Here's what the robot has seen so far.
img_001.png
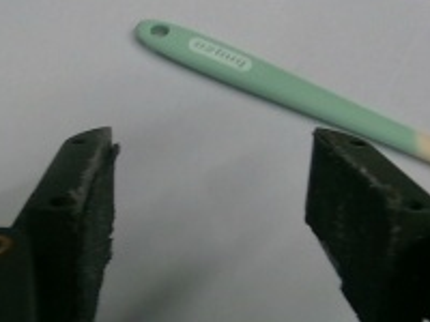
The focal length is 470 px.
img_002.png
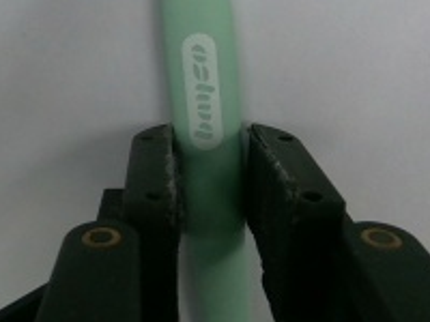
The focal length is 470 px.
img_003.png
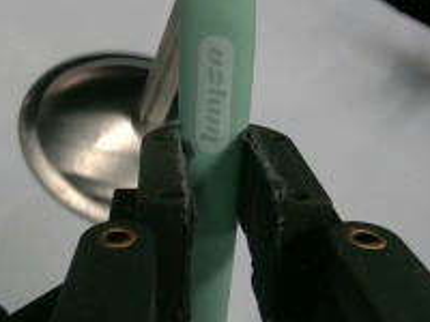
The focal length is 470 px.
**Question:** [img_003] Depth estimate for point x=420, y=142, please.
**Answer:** 40.1 cm

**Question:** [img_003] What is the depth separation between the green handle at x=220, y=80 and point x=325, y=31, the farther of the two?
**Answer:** 37.3 cm

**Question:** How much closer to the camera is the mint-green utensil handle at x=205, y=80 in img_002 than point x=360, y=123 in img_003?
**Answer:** 28.4 cm

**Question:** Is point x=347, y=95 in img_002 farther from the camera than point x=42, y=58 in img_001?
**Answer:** no

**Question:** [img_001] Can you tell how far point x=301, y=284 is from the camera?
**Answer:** 14.4 cm

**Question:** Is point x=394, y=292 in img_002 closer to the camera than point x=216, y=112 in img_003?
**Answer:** yes

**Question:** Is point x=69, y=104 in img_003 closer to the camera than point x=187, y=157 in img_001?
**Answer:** no

